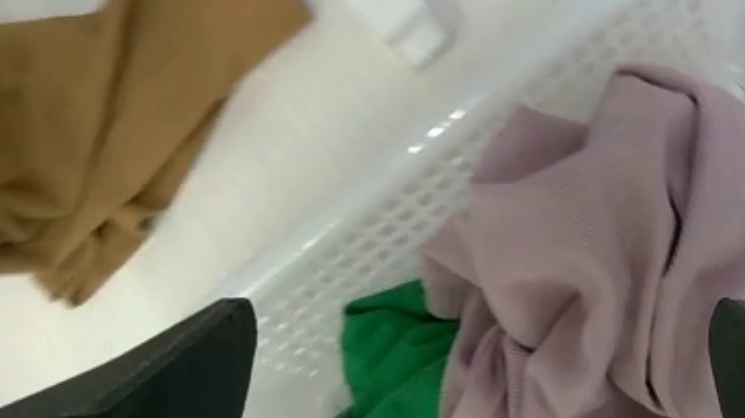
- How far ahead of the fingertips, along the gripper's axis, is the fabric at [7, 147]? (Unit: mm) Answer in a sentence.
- Only counting the approach direction, the fabric at [7, 147] is forward of the fingertip plane by 212 mm.
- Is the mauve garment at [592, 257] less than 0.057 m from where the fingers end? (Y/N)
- N.
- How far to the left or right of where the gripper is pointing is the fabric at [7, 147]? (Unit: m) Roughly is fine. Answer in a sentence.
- To line the gripper up with the fabric at [7, 147], it needs to move 0.25 m left.
